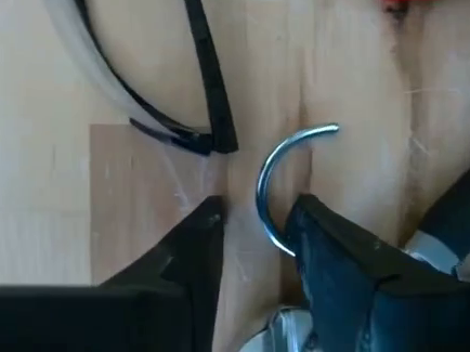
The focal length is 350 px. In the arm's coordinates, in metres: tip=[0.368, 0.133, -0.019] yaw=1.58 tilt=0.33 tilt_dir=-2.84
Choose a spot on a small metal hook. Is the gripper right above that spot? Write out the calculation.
Small metal hook: pixel (263, 188)
Where the gripper would land: (255, 214)
Error right in the picture ≈ 0.002 m
Error up in the picture ≈ 0.010 m
Picture right, in the arm's axes = (cos(yaw), sin(yaw)) = (cos(1.58), sin(1.58)) = (-0.009, 1.000)
Picture up, in the arm's axes = (-sin(yaw), cos(yaw)) = (-1.000, -0.009)
Move = error right × picture right + error up × picture up = 0.002 × (-0.009, 1.000) + 0.010 × (-1.000, -0.009) = (-0.010, 0.002) m
Target = tip + move = (0.368, 0.133) + (-0.010, 0.002) = (0.358, 0.135) m
Length of the move = √((-0.010)² + 0.002²) = 0.010 m
Lined up (within 0.02 m)? 0.010 < 0.02, so yes
